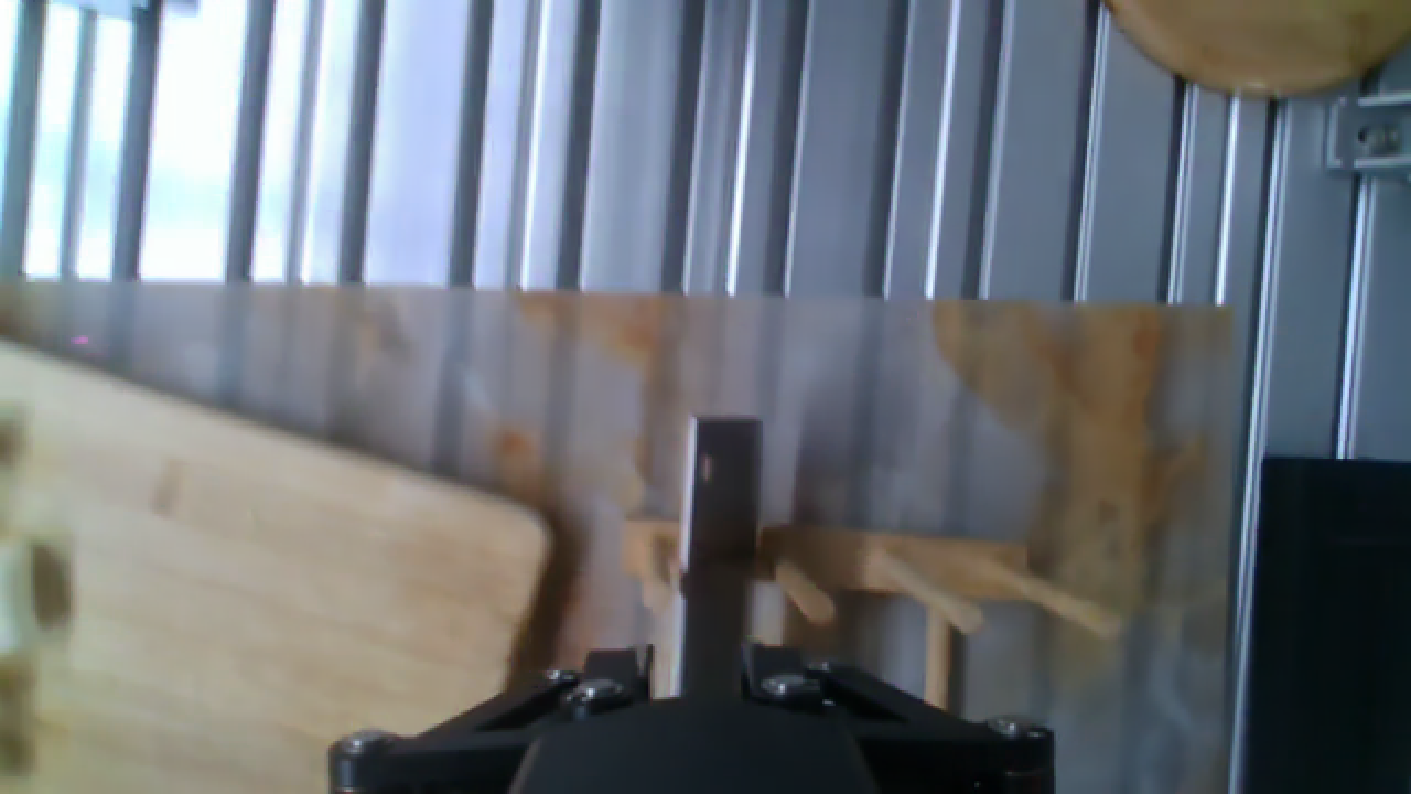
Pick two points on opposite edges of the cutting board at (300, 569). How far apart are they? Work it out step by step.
Physical size ≈ 16.8 cm
Edge pixels: (49, 569), (541, 569)
Size in the image = 541 − 49 = 492 px
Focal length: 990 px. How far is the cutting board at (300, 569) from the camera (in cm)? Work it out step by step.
Depth = focal length × physical size / size in the image = 990 × 16.8 / 492 = 33.8 cm
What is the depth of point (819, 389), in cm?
38.9
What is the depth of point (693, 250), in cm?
38.6
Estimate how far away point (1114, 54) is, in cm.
40.2
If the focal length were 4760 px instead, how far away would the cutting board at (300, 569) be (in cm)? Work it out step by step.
Depth = focal length × physical size / size in the image = 4760 × 16.8 / 492 = 162.5 cm
